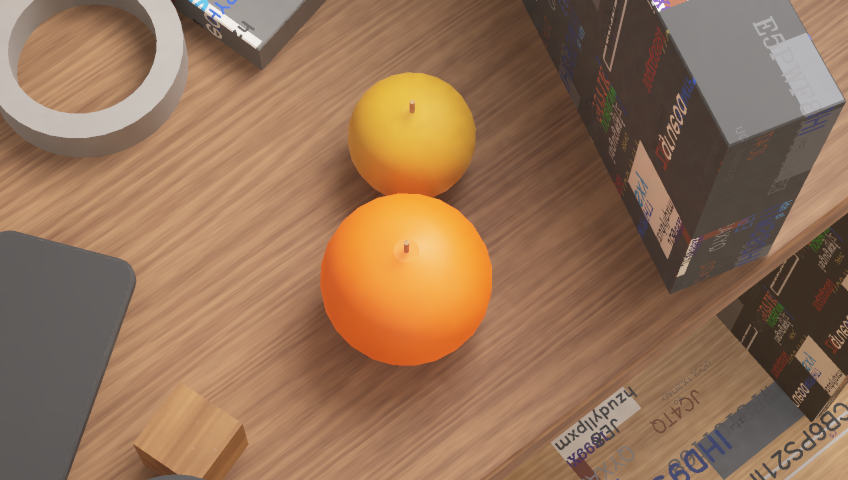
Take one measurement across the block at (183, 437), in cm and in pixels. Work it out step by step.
True span ≈ 4.5 cm
Edge pixels: (154, 415), (228, 470)
Apparent span = √((228 − 154)² + (470 − 415)²) = 92 px
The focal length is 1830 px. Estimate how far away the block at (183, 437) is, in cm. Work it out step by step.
Depth = focal length × true span ÷ apparent span = 1830 × 4.5 ÷ 92 = 89.5 cm
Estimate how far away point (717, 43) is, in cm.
76.7
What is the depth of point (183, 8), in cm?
96.2
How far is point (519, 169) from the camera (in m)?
0.939
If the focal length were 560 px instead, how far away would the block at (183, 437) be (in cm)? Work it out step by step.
Depth = focal length × true span ÷ apparent span = 560 × 4.5 ÷ 92 = 27.4 cm
